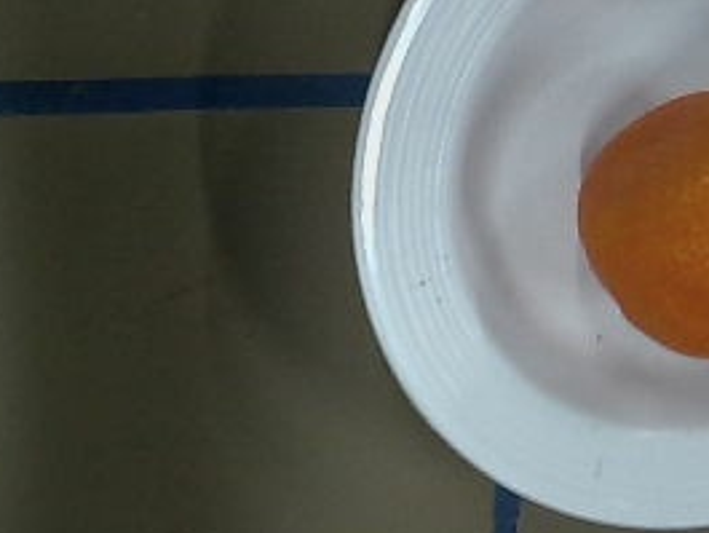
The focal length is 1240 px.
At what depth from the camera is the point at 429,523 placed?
1.393 ft

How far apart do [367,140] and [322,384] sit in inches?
3.62

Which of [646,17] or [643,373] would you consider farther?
[643,373]

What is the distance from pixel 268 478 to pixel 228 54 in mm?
139

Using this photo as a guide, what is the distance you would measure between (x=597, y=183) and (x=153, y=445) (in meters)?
0.161

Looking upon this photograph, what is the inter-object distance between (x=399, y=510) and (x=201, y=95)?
15.6 centimetres

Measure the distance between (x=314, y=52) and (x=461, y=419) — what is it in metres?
0.120

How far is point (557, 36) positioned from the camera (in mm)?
372

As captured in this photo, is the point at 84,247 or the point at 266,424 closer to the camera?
the point at 84,247

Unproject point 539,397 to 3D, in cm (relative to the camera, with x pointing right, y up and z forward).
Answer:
(5.7, -4.1, 39.1)

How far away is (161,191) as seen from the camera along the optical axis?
0.375 m

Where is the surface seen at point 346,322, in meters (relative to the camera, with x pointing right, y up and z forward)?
(-0.003, -0.018, 0.400)

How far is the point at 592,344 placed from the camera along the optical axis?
408mm

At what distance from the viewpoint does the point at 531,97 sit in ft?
1.244

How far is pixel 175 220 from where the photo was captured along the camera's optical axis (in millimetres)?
379

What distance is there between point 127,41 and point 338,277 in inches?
3.89

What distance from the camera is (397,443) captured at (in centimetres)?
41.5

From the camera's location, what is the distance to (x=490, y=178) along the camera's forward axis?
382mm

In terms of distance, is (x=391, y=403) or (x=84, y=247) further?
(x=391, y=403)

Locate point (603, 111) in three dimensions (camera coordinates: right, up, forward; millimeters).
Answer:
(77, 48, 392)

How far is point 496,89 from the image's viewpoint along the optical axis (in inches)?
14.51
